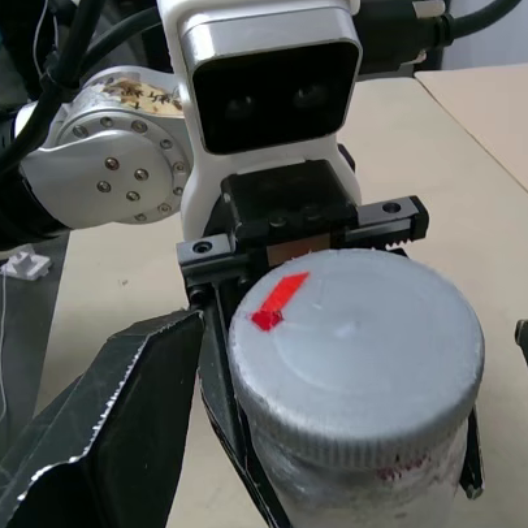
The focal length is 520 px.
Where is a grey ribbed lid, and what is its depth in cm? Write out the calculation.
Pixel: (364, 376)
Endpoints: (230, 358), (483, 358)
Apparent span = 483 - 230 = 253 px
True span ≈ 4.6 cm
Distance from the camera = focal length · true span / apparent span = 520 · 4.6 / 253 = 9.5 cm
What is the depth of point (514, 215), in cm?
43.1
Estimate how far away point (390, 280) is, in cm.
10.6
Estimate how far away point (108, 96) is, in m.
0.20
